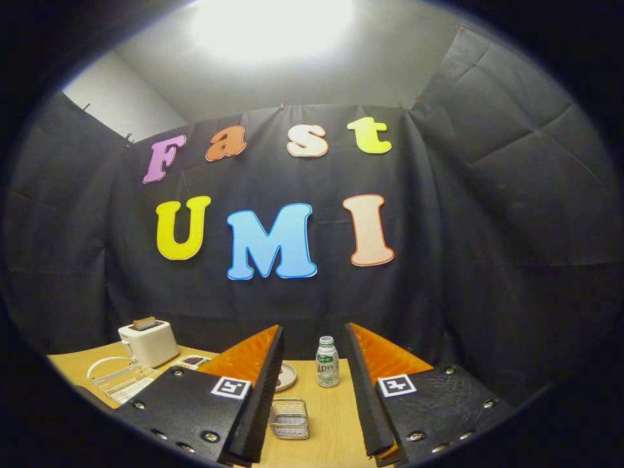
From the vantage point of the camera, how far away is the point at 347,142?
3.053ft

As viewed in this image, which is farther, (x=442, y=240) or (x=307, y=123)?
(x=307, y=123)

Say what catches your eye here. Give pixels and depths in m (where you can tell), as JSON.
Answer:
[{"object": "wire basket", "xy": [290, 419]}, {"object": "bottle", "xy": [326, 363], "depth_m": 0.450}, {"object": "plate", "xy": [287, 377], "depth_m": 0.493}, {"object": "dish rack", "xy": [120, 379]}]

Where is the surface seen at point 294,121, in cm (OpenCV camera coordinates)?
(-9.6, -67.9, 97.7)

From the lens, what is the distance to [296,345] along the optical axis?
70.3 cm

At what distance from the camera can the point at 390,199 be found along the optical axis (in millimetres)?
835

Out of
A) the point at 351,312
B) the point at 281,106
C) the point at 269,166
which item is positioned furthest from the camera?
the point at 281,106

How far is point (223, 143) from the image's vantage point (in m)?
0.923

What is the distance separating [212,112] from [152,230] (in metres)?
1.929

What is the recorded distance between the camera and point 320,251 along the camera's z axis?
0.792 m

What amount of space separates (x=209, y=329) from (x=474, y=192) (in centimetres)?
117.7

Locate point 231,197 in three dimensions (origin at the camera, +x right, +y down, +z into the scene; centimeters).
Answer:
(-34.6, -18.2, 85.5)

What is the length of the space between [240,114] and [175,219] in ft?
2.452

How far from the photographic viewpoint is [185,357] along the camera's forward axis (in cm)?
56.3

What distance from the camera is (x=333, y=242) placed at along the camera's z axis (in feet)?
2.623

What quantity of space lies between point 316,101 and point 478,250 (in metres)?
1.984

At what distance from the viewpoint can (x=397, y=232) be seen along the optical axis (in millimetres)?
799

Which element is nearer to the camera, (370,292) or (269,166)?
(370,292)
